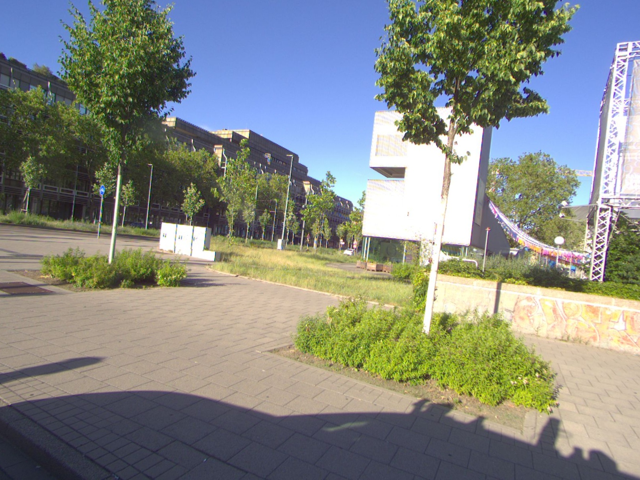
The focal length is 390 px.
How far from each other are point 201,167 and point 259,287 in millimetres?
71565

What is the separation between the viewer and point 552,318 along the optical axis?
304 inches

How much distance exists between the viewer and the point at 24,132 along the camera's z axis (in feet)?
166

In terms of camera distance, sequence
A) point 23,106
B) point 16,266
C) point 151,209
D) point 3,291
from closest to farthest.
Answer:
point 3,291, point 16,266, point 23,106, point 151,209

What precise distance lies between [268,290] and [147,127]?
4512mm

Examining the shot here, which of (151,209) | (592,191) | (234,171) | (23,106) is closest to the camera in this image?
(592,191)

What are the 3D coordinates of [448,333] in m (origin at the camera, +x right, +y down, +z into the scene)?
(1.96, 1.37, 5.93)

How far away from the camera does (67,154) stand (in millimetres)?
54061

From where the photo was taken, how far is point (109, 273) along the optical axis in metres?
7.83

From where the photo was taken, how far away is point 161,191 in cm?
6957

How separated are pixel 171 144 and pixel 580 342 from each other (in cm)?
967

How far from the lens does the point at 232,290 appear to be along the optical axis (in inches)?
360

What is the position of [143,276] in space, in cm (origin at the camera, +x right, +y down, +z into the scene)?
(-384, 76, 861)

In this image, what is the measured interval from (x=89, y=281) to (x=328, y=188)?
1244 inches

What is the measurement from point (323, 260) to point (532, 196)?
4883cm

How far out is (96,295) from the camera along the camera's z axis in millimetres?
7069

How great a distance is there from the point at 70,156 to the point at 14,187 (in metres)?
10.2

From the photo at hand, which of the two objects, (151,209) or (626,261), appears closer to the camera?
(626,261)

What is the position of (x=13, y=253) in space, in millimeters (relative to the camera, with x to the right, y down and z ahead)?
(-9332, 403, 12152)

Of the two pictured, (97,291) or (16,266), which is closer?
(97,291)

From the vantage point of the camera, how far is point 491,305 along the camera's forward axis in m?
8.27

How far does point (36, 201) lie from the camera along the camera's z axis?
62.0 meters

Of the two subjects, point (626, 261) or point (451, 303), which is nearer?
point (451, 303)
